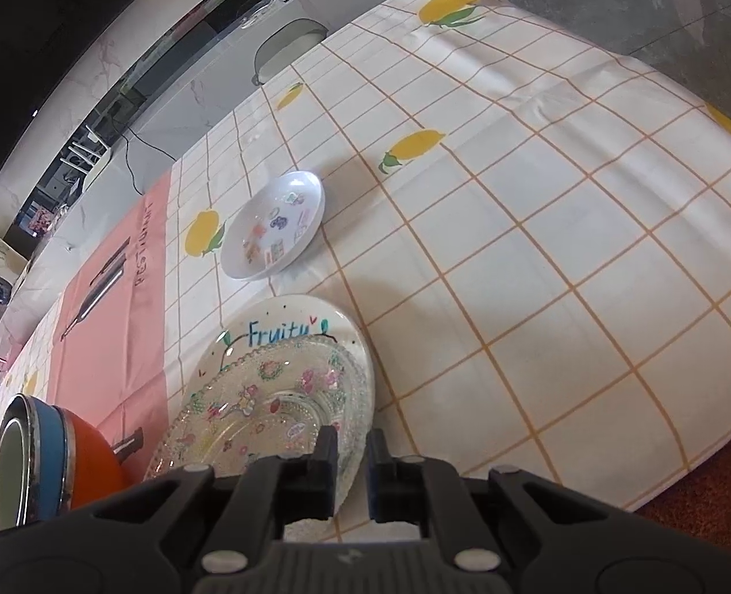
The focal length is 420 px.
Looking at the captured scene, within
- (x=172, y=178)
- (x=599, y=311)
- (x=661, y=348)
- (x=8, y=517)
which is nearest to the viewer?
(x=661, y=348)

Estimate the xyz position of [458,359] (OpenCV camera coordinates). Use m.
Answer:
(0.043, 0.028, 0.195)

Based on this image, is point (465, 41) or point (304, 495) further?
point (465, 41)

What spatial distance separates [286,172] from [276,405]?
0.727 feet

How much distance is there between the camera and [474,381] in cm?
18.5

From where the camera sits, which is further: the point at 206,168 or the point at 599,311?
the point at 206,168

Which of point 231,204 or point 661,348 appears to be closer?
point 661,348

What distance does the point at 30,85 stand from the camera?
1.137 metres

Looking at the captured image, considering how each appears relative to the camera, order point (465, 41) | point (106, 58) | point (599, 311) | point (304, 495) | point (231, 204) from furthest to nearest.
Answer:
point (106, 58) > point (231, 204) > point (465, 41) > point (599, 311) > point (304, 495)

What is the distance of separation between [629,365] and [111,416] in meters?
0.397

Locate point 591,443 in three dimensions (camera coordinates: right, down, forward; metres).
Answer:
(0.089, 0.055, 0.145)

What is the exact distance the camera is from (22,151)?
53.91 inches

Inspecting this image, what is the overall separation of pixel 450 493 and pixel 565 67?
0.293 m

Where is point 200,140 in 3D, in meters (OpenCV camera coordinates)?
(-0.224, -0.221, 0.540)

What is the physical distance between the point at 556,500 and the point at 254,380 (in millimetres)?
183

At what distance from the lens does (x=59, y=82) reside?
46.85 inches

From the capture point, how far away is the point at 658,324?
15.2 cm

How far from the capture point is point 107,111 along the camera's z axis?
1.439 meters

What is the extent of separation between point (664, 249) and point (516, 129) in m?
0.123

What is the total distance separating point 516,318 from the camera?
19.0cm

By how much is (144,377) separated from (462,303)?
272 millimetres

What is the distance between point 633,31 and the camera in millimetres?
786

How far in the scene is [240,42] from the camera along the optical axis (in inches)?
49.62
